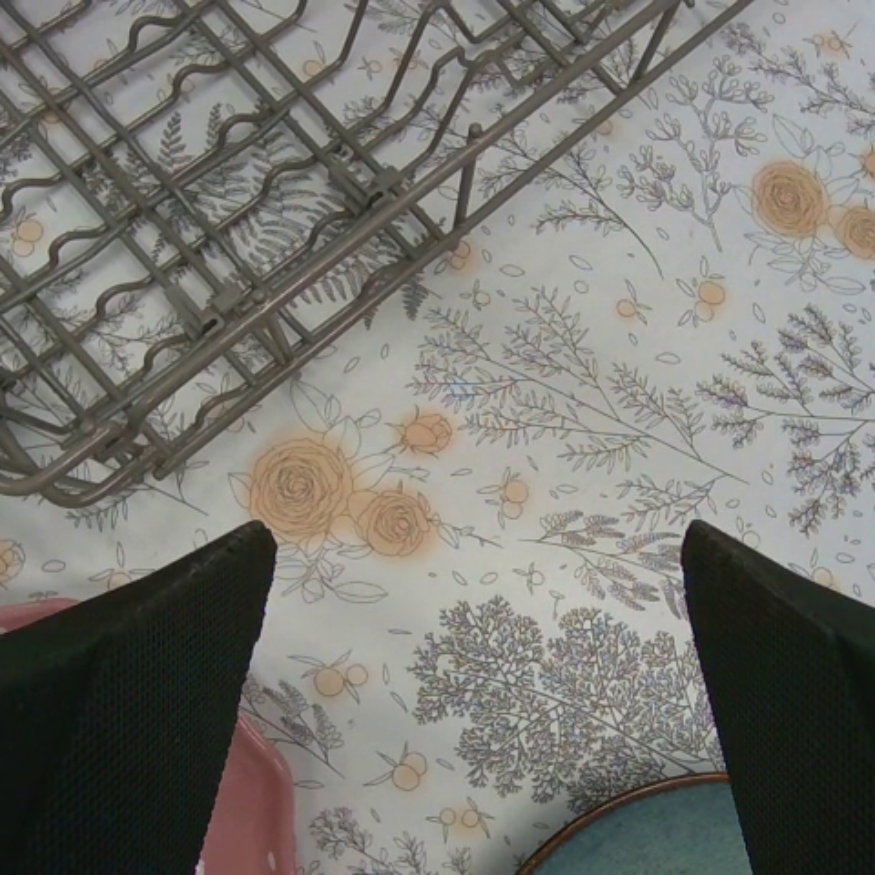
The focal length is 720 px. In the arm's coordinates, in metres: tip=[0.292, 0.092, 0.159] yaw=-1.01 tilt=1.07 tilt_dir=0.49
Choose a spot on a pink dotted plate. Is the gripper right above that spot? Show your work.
Pink dotted plate: pixel (252, 824)
Spot straight below the gripper: (431, 561)
Gap right in the picture ≈ -0.065 m
Gap up in the picture ≈ -0.096 m
Picture right, in the arm's axes = (cos(yaw), sin(yaw)) = (cos(-1.01), sin(-1.01)) = (0.532, -0.847)
Picture up, in the arm's axes = (-sin(yaw), cos(yaw)) = (0.847, 0.532)
Move = gap right * picture right + gap up * picture up = -0.065 * (0.532, -0.847) + (-0.096) * (0.847, 0.532) = (-0.116, 0.004) m
Target = tip + move = (0.292, 0.092) + (-0.116, 0.004) = (0.176, 0.096) m
Distance to move = sqrt((-0.116)^2 + 0.004^2) = 0.116 m
Lined up (within 0.02 m)? 0.116 >= 0.02, so no
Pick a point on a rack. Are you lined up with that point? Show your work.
Rack: pixel (252, 247)
Spot straight below the gripper: (431, 561)
Gap right in the picture ≈ -0.079 m
Gap up in the picture ≈ 0.130 m
Picture right, in the arm's axes = (cos(yaw), sin(yaw)) = (cos(-1.01), sin(-1.01)) = (0.532, -0.847)
Picture up, in the arm's axes = (-sin(yaw), cos(yaw)) = (0.847, 0.532)
Move = gap right * picture right + gap up * picture up = -0.079 * (0.532, -0.847) + 0.130 * (0.847, 0.532) = (0.068, 0.136) m
Target = tip + move = (0.292, 0.092) + (0.068, 0.136) = (0.360, 0.228) m
Distance to move = sqrt(0.068^2 + 0.136^2) = 0.152 m
Lined up (within 0.02 m)? 0.152 >= 0.02, so no
